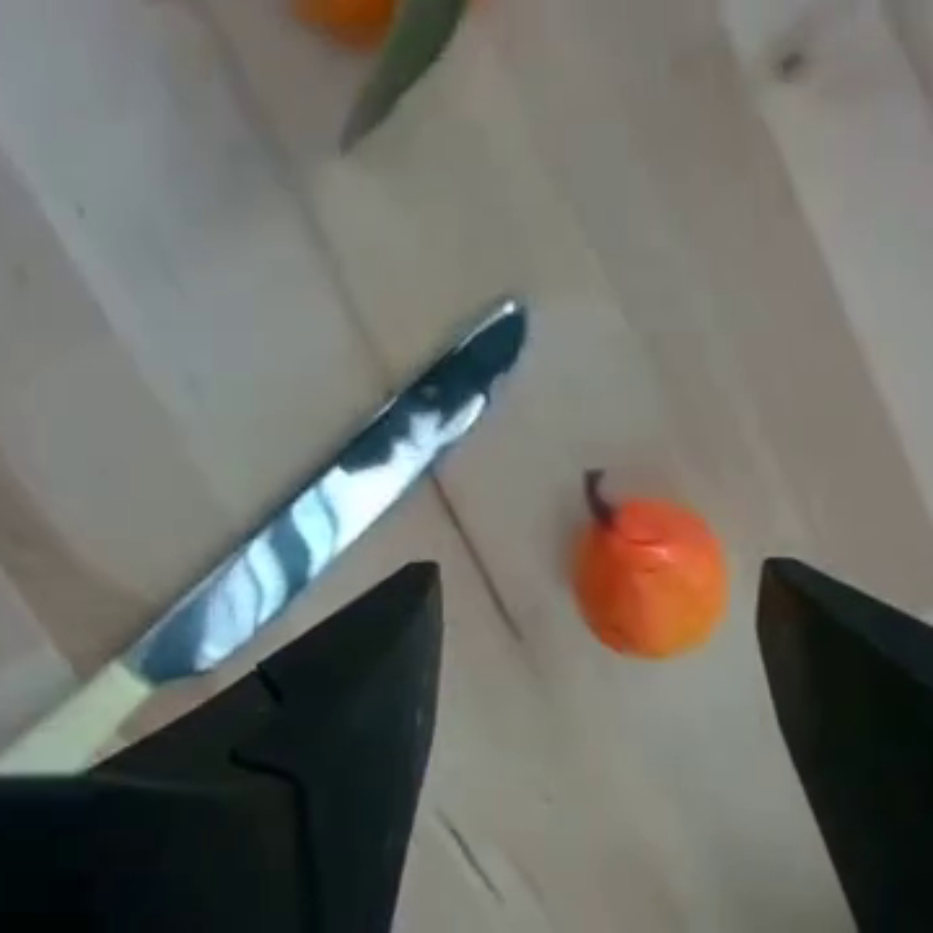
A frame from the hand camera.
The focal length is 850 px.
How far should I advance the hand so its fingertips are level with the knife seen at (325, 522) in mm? 60mm
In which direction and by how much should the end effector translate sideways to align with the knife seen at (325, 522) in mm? left 54mm
